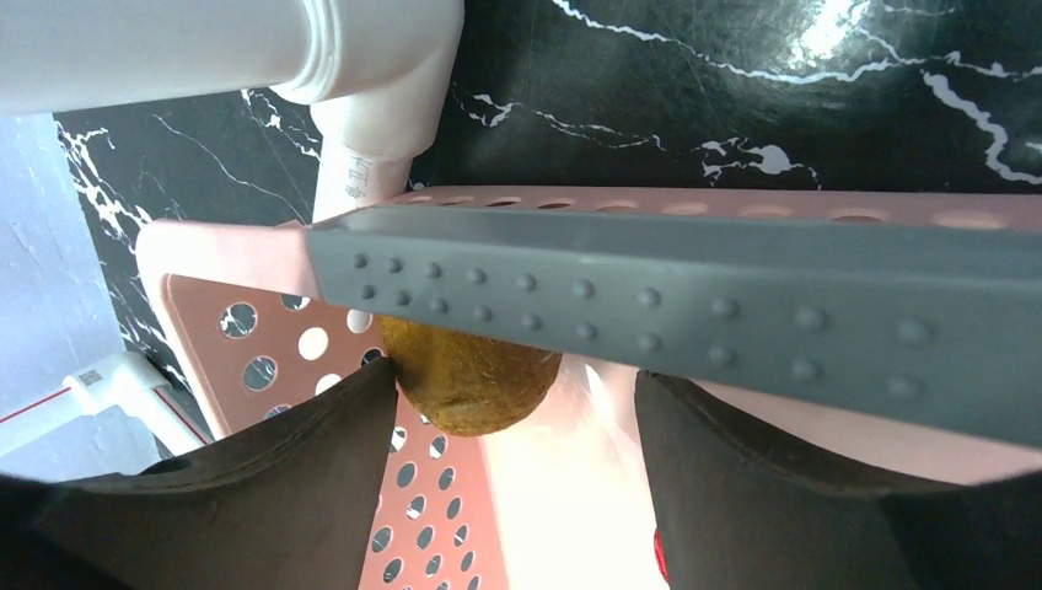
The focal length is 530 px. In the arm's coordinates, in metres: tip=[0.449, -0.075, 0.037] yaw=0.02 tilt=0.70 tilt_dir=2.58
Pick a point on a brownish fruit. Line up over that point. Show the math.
Brownish fruit: pixel (476, 380)
Where the gripper would land: (515, 368)
Gap right in the image: about 0.005 m (as if seen from straight overhead; perspective puts the point's pixel left of the landing spot)
Gap up in the image: about 0.013 m (as if seen from straight overhead; perspective puts the point's pixel below the landing spot)
Image right, in the arm's axes = (cos(yaw), sin(yaw)) = (cos(0.02), sin(0.02)) = (1.000, 0.020)
Image up, in the arm's axes = (-sin(yaw), cos(yaw)) = (-0.020, 1.000)
Move = gap right * image right + gap up * image up = 0.005 * (1.000, 0.020) + 0.013 * (-0.020, 1.000) = (0.005, 0.013) m
Goal = tip + move = (0.449, -0.075) + (0.005, 0.013) = (0.454, -0.062) m
Distance to move = sqrt(0.005^2 + 0.013^2) = 0.014 m
Already lined up (within 0.02 m)? 0.014 < 0.02, so yes
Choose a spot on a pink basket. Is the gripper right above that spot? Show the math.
Pink basket: pixel (515, 509)
Where the gripper would land: (515, 368)
Gap right in the image: about -0.015 m
Gap up in the image: about -0.090 m
Image right, in the arm's axes = (cos(yaw), sin(yaw)) = (cos(0.02), sin(0.02)) = (1.000, 0.020)
Image up, in the arm's axes = (-sin(yaw), cos(yaw)) = (-0.020, 1.000)
Move = gap right * image right + gap up * image up = -0.015 * (1.000, 0.020) + (-0.090) * (-0.020, 1.000) = (-0.013, -0.090) m
Goal = tip + move = (0.449, -0.075) + (-0.013, -0.090) = (0.436, -0.165) m
Distance to move = sqrt((-0.013)^2 + (-0.090)^2) = 0.091 m
Lined up (within 0.02 m)? 0.091 >= 0.02, so no
